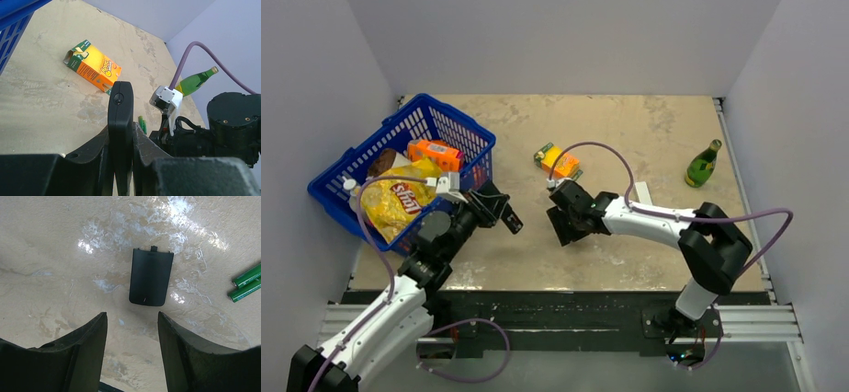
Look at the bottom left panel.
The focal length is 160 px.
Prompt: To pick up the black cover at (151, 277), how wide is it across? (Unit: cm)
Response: Close to 3.8 cm.

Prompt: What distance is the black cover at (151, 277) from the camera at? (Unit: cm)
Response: Close to 15.8 cm.

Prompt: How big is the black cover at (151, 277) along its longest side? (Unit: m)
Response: About 0.060 m.

